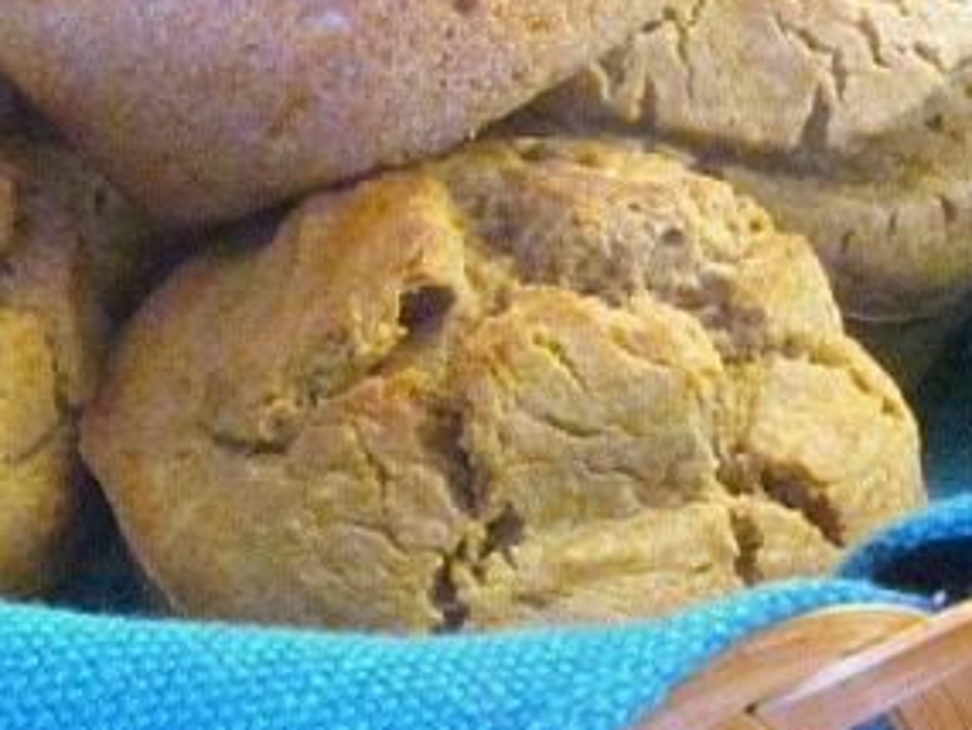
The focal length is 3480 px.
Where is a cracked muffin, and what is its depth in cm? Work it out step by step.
Location: (492, 404)
Edges: (83, 431), (888, 376)
Span in pixels = sqrt((888 - 83)^2 + (431 - 376)^2) = 807 px
True span ≈ 7.2 cm
Depth = focal length * true span / span in pixels = 3480 * 7.2 / 807 = 31.0 cm
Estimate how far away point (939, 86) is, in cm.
34.2
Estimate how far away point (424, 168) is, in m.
0.322
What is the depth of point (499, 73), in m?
0.320
